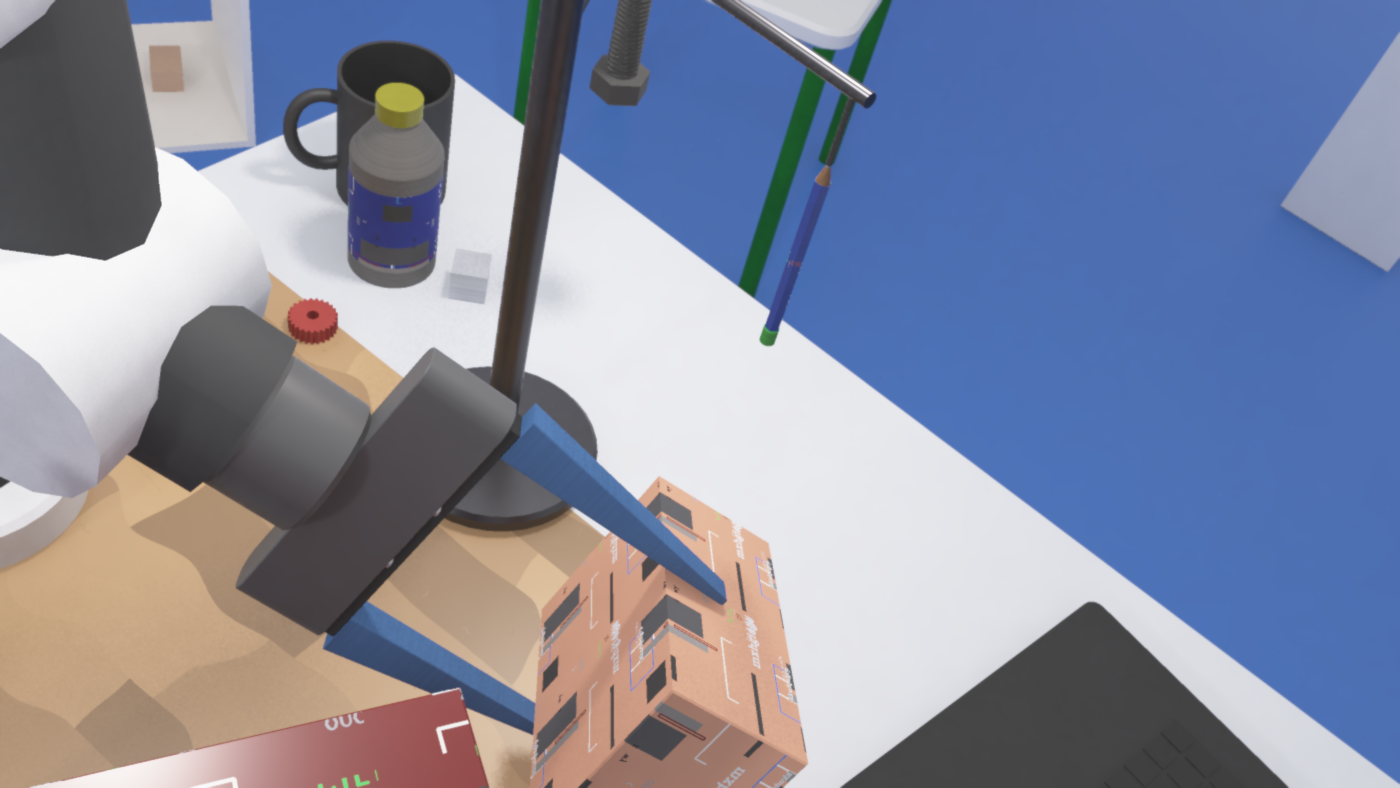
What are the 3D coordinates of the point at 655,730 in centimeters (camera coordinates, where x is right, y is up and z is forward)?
(-1.8, -13.4, 53.2)

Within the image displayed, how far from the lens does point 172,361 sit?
49.4 centimetres

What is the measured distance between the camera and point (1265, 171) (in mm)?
2453

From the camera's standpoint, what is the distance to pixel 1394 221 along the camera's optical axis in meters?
2.264

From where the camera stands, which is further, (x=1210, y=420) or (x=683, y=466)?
(x=1210, y=420)

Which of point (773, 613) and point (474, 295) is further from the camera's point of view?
point (474, 295)

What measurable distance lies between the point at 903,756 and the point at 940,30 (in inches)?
79.93

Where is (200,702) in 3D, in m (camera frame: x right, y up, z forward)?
(-0.264, -0.163, 0.706)

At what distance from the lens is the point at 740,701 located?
549 mm

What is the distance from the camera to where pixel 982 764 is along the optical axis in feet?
2.511

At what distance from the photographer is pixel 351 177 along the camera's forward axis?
0.880 meters

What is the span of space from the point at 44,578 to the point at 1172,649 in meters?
0.682

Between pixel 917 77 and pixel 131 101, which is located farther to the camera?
pixel 917 77

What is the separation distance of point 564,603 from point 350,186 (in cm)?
36.4

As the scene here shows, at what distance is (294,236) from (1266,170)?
203.2 centimetres

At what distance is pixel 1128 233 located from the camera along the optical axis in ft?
7.340

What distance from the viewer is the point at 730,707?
1.775 feet
